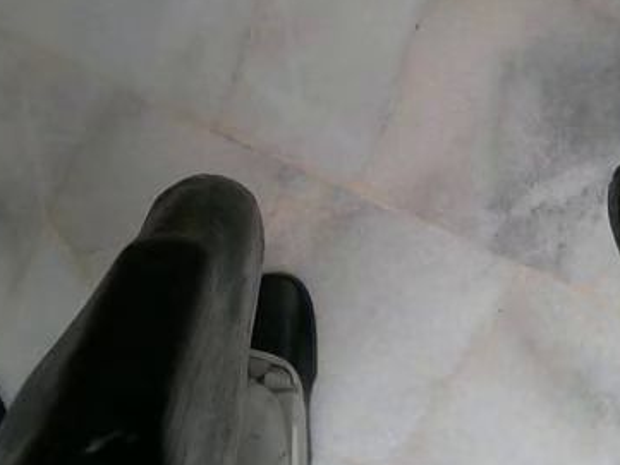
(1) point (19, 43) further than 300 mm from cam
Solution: Yes.
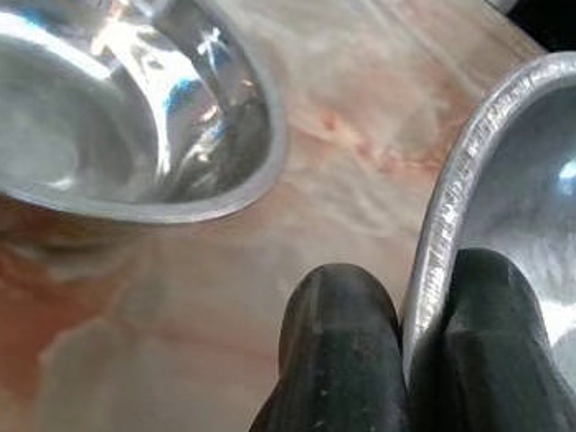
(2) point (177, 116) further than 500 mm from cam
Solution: No.
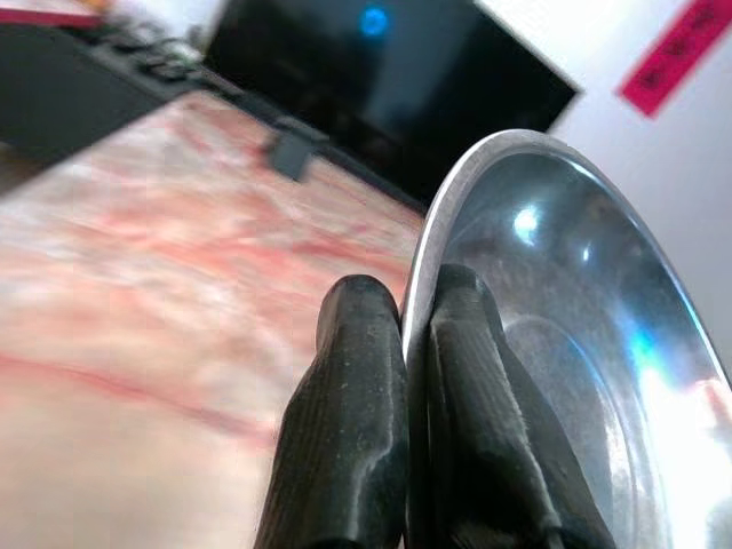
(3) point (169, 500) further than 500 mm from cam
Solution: No.
